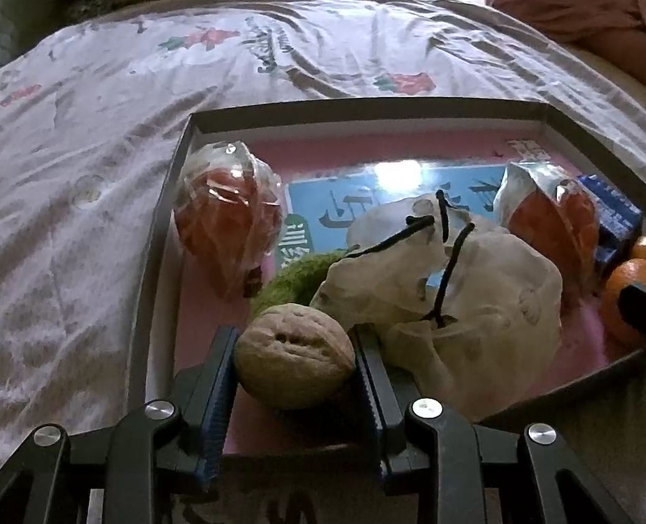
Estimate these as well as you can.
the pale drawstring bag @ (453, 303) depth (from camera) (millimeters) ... 105
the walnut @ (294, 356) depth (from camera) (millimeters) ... 99
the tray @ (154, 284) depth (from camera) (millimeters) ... 149
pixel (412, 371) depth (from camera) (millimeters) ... 103
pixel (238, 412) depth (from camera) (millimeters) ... 130
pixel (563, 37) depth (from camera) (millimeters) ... 590
